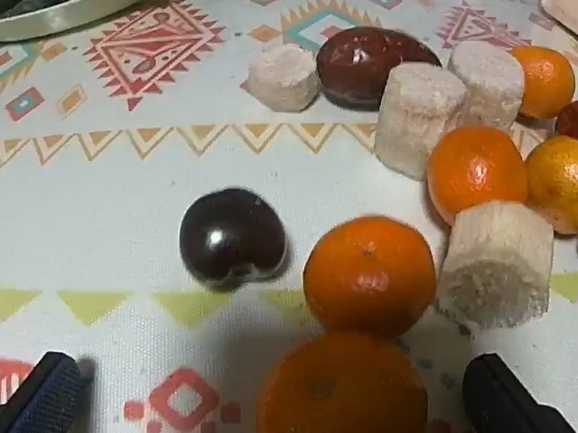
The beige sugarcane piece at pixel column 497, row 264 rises 3.2 cm from the table.
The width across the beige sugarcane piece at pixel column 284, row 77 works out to 2.6 cm.
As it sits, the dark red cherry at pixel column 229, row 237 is 2.4 cm tall.
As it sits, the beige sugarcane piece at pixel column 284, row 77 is 1.8 cm tall.
